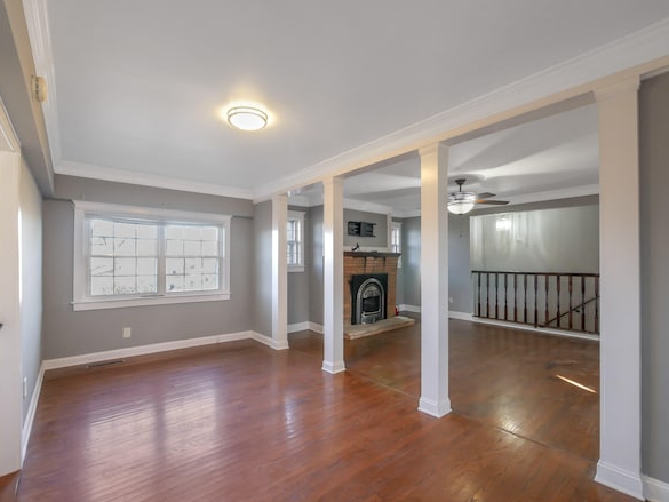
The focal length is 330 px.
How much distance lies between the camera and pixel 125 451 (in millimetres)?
2235

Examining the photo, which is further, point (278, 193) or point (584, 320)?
point (584, 320)

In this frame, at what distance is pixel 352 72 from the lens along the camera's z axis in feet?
6.95

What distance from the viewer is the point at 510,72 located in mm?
2144

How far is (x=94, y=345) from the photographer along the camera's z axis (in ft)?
13.3

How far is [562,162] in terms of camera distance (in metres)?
4.18

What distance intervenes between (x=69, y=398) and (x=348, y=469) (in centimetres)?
279

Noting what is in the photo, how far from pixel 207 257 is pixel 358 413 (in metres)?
3.41

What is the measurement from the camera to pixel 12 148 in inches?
79.5

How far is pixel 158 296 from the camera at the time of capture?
4.56 meters

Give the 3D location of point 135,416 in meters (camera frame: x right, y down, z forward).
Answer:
(-1.72, 1.43, 2.74)

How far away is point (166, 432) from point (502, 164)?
453cm

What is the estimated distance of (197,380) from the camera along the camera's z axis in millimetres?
3571

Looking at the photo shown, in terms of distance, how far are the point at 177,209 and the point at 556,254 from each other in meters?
6.53

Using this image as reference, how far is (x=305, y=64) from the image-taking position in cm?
202

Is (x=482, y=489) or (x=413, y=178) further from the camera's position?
(x=413, y=178)

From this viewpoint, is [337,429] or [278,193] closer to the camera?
[337,429]

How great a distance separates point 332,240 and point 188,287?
2.50m

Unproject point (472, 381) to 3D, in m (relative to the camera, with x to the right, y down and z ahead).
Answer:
(1.52, 1.44, 3.66)

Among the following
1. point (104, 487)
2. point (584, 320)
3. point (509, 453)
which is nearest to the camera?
point (104, 487)

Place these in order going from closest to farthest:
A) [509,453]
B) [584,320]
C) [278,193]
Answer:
[509,453], [278,193], [584,320]

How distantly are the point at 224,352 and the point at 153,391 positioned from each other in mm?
1390

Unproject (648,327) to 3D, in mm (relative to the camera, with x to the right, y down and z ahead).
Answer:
(1727, 424, 1872)
